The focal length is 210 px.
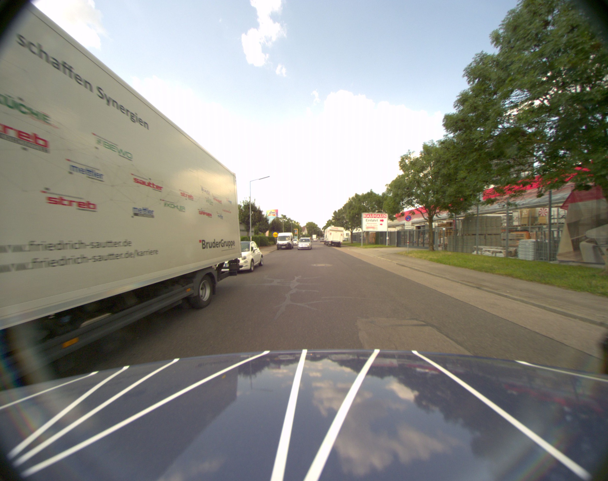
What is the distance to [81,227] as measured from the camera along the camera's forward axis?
2209 mm

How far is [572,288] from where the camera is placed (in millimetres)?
6725

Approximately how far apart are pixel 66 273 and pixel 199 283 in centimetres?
242

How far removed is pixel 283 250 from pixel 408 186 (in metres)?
17.7

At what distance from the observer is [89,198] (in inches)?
91.7

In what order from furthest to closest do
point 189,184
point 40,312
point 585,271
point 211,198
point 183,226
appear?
point 585,271 → point 211,198 → point 189,184 → point 183,226 → point 40,312

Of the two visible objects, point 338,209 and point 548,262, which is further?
point 338,209

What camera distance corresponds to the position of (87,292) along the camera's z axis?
2.23m

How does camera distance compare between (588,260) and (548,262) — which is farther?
(548,262)

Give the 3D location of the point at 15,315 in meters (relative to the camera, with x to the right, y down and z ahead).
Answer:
(-2.30, 0.57, 1.69)

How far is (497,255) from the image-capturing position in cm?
1534

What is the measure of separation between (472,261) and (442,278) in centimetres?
520

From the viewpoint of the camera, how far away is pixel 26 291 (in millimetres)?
1765

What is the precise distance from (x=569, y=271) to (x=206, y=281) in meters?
14.2

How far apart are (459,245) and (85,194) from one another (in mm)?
23657

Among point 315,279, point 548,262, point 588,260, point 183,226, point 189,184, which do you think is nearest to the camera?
point 183,226

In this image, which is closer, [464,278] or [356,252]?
[464,278]

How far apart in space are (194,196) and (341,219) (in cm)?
4813

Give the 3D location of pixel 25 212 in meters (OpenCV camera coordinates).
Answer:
(-2.35, -0.25, 1.79)

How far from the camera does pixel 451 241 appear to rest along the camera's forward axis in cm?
2037

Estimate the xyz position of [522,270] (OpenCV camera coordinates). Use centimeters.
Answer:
(985, 123, 967)

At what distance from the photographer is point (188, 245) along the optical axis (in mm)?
4135

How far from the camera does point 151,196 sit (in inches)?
128
